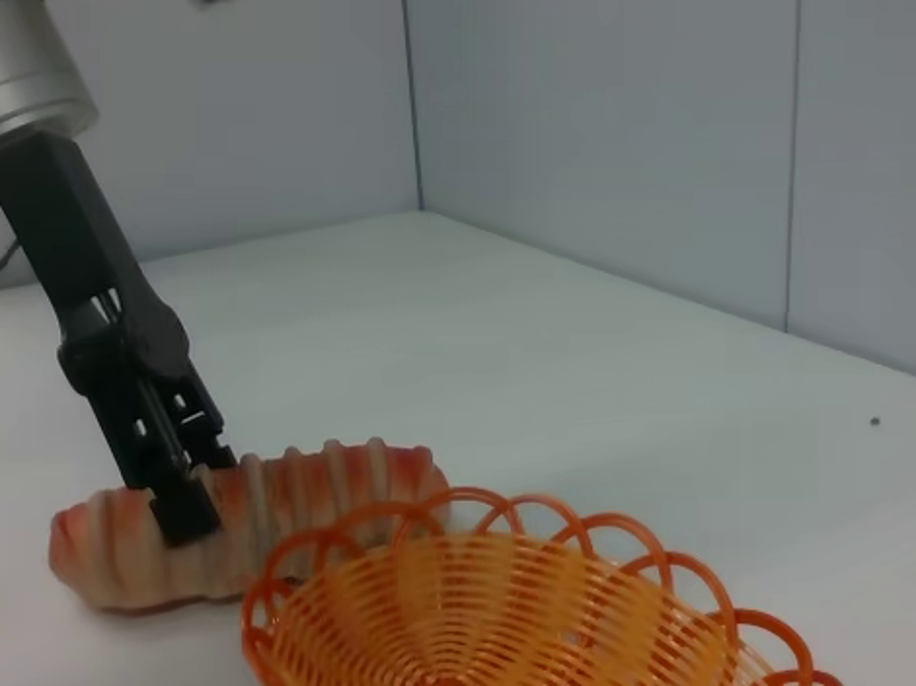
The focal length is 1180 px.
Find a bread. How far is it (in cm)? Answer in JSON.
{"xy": [328, 478], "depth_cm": 43.4}
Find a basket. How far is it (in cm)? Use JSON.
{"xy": [386, 655], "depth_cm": 36.6}
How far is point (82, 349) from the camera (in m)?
0.370
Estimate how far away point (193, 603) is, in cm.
43.6
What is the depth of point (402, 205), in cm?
101.5
